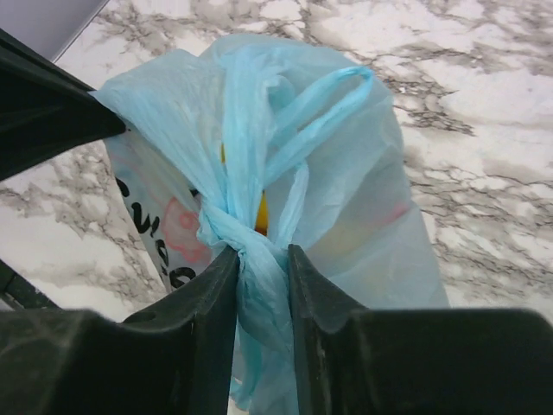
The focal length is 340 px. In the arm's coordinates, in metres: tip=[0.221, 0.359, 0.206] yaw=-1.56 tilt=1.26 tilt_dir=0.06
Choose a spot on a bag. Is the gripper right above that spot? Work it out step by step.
Bag: pixel (302, 121)
Spot straight below the gripper: (265, 254)
Offset right in the image ≈ 0.020 m
Offset up in the image ≈ 0.067 m
Image right, in the arm's axes = (cos(yaw), sin(yaw)) = (cos(-1.56), sin(-1.56)) = (0.011, -1.000)
Image up, in the arm's axes = (-sin(yaw), cos(yaw)) = (1.000, 0.011)
Move = offset right * image right + offset up * image up = 0.020 * (0.011, -1.000) + 0.067 * (1.000, 0.011) = (0.067, -0.019) m
Target = tip + move = (0.221, 0.359) + (0.067, -0.019) = (0.288, 0.340) m
Length of the move = sqrt(0.067^2 + (-0.019)^2) = 0.070 m
Lined up (within 0.02 m)? 0.070 >= 0.02, so no
